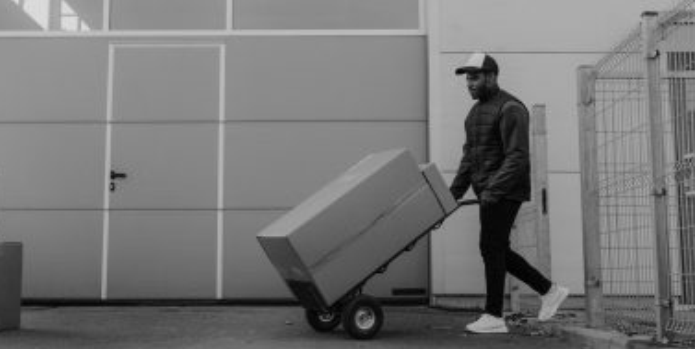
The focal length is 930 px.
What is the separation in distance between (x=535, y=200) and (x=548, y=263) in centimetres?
46

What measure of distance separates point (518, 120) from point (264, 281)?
2.83 m

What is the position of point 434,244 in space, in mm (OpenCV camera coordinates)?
(691, 560, 7480)

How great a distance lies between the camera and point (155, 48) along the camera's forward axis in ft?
25.4

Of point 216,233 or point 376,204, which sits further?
point 216,233

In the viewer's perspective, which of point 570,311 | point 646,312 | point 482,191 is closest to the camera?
point 646,312

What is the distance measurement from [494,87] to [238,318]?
242 cm

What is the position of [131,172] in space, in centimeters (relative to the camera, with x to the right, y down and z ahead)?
(-178, -2, 765)

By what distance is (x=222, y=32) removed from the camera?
7795 millimetres

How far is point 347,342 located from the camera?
527 cm

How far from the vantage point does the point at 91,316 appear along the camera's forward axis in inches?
266

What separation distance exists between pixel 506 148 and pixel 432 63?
6.98ft

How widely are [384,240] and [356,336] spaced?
0.58m

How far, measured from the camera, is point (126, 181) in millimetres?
7649

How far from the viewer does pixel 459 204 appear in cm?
560

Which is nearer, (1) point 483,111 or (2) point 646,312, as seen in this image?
(2) point 646,312

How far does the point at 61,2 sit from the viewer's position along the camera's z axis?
7.87m

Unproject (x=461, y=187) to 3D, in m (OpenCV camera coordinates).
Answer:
(0.72, 0.08, 5.93)

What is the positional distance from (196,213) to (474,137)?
2.74m

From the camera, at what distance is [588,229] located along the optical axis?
17.7 feet

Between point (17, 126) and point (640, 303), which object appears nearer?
point (640, 303)

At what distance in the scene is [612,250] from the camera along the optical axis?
524 cm

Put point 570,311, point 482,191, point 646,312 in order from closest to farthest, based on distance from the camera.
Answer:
point 646,312 < point 482,191 < point 570,311
